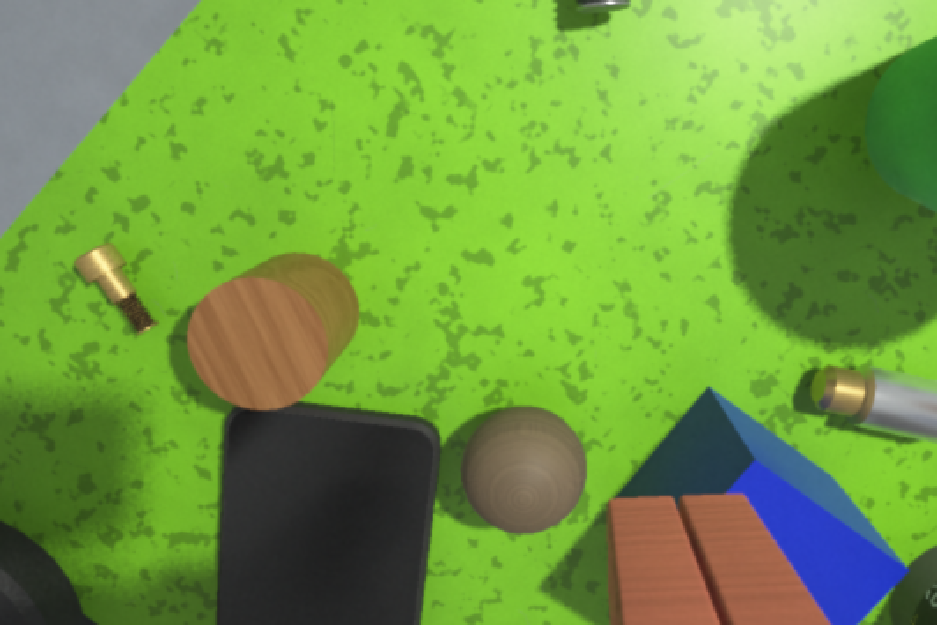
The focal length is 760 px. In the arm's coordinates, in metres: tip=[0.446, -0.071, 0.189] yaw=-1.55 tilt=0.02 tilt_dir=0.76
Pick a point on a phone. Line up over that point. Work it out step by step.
Phone: pixel (321, 562)
Going straight down, the gripper lands at: (595, 298)
Error right in the image: about -0.096 m
Error up in the image: about -0.088 m
Image right, in the arm's axes = (cos(yaw), sin(yaw)) = (cos(-1.55), sin(-1.55)) = (0.021, -1.000)
Image up, in the arm's axes = (-sin(yaw), cos(yaw)) = (1.000, 0.021)
Move = error right * image right + error up * image up = -0.096 * (0.021, -1.000) + (-0.088) * (1.000, 0.021) = (-0.090, 0.094) m
New position = tip + move = (0.446, -0.071) + (-0.090, 0.094) = (0.356, 0.023) m
Distance to move = sqrt((-0.090)^2 + 0.094^2) = 0.130 m
Lined up before moving (within 0.02 m)? 0.130 >= 0.02, so no
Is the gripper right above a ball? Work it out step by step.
Ball: pixel (523, 469)
Going straight down, the gripper lands at: (595, 298)
Error right in the image: about -0.024 m
Error up in the image: about -0.042 m
Image right, in the arm's axes = (cos(yaw), sin(yaw)) = (cos(-1.55), sin(-1.55)) = (0.021, -1.000)
Image up, in the arm's axes = (-sin(yaw), cos(yaw)) = (1.000, 0.021)
Move = error right * image right + error up * image up = -0.024 * (0.021, -1.000) + (-0.042) * (1.000, 0.021) = (-0.043, 0.023) m
New position = tip + move = (0.446, -0.071) + (-0.043, 0.023) = (0.403, -0.048) m
Distance to move = sqrt((-0.043)^2 + 0.023^2) = 0.049 m
Lined up (within 0.02 m)? 0.049 >= 0.02, so no
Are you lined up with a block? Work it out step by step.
Block: pixel (781, 499)
Going straight down, the gripper lands at: (595, 298)
Error right in the image: about 0.045 m
Error up in the image: about -0.044 m
Image right, in the arm's axes = (cos(yaw), sin(yaw)) = (cos(-1.55), sin(-1.55)) = (0.021, -1.000)
Image up, in the arm's axes = (-sin(yaw), cos(yaw)) = (1.000, 0.021)
Move = error right * image right + error up * image up = 0.045 * (0.021, -1.000) + (-0.044) * (1.000, 0.021) = (-0.043, -0.046) m
New position = tip + move = (0.446, -0.071) + (-0.043, -0.046) = (0.403, -0.117) m
Distance to move = sqrt((-0.043)^2 + (-0.046)^2) = 0.063 m
Lined up (within 0.02 m)? 0.063 >= 0.02, so no
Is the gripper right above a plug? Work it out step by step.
Plug: pixel (895, 402)
Going straight down, the gripper lands at: (595, 298)
Error right in the image: about 0.092 m
Error up in the image: about -0.032 m
Image right, in the arm's axes = (cos(yaw), sin(yaw)) = (cos(-1.55), sin(-1.55)) = (0.021, -1.000)
Image up, in the arm's axes = (-sin(yaw), cos(yaw)) = (1.000, 0.021)
Move = error right * image right + error up * image up = 0.092 * (0.021, -1.000) + (-0.032) * (1.000, 0.021) = (-0.030, -0.093) m
New position = tip + move = (0.446, -0.071) + (-0.030, -0.093) = (0.416, -0.164) m
Distance to move = sqrt((-0.030)^2 + (-0.093)^2) = 0.098 m
Lined up (within 0.02 m)? 0.098 >= 0.02, so no
